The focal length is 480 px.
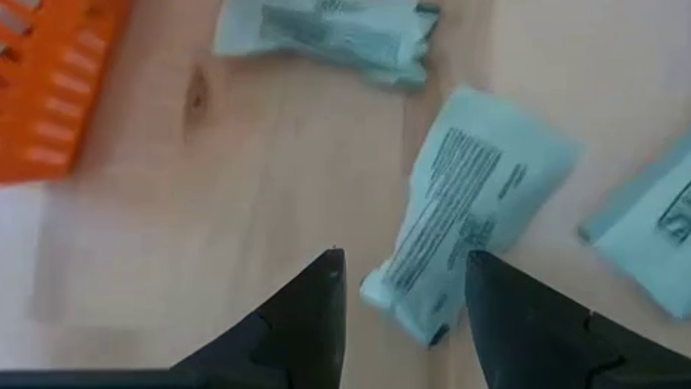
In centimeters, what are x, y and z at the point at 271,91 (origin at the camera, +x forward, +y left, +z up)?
(13.7, 2.1, 2.9)

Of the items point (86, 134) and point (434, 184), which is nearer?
point (434, 184)

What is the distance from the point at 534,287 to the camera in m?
0.08

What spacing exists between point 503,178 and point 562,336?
5.6 centimetres

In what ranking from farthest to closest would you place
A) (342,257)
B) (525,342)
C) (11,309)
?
(11,309) → (342,257) → (525,342)

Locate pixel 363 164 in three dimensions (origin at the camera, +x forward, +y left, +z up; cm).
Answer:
(12.8, -0.5, 0.8)

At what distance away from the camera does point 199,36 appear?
144mm

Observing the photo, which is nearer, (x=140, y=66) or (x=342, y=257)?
(x=342, y=257)

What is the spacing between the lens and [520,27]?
0.405ft

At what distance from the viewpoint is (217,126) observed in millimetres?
139

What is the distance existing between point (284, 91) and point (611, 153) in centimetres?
8.7

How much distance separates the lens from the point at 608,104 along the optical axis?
116mm

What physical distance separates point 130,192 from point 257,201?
4.0 cm

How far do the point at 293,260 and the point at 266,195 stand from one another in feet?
0.06

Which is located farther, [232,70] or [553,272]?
[232,70]

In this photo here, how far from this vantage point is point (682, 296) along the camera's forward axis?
10.4 centimetres

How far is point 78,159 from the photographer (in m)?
0.15

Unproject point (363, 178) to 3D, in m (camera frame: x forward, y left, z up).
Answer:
(0.128, -0.005, 0.004)

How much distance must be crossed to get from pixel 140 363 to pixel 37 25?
9.1 centimetres

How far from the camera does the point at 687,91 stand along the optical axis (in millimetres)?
113

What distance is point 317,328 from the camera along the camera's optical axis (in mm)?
72

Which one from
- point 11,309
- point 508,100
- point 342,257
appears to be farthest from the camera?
point 11,309

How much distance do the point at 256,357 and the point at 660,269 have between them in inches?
3.65
